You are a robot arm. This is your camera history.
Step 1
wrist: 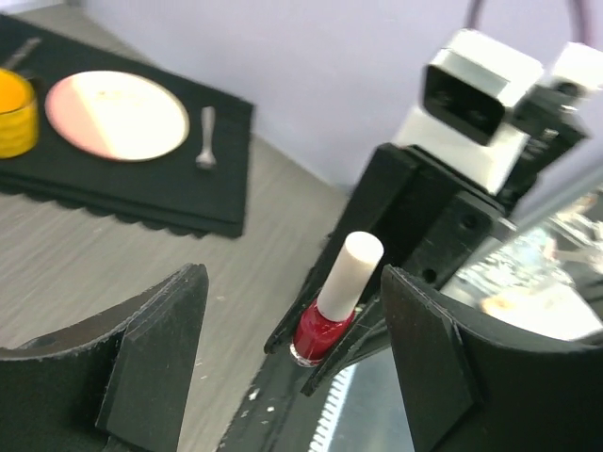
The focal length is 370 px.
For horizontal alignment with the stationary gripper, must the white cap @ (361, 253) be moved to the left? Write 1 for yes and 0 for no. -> 1
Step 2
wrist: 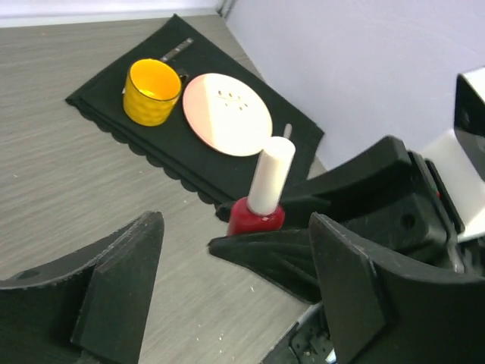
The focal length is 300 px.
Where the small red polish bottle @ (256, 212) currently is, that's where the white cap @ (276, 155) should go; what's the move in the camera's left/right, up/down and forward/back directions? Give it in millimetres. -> 8 millimeters left, 29 millimeters down, 29 millimeters forward.
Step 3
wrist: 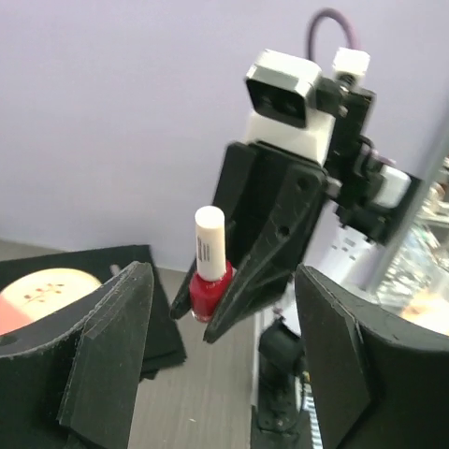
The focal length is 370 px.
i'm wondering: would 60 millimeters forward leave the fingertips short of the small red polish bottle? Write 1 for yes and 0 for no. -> 0
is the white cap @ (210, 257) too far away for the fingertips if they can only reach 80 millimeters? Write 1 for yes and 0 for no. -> 0
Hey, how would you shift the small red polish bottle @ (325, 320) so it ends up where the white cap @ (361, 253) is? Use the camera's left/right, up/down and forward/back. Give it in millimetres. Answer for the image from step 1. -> 11 millimeters right, 31 millimeters up, 28 millimeters back.
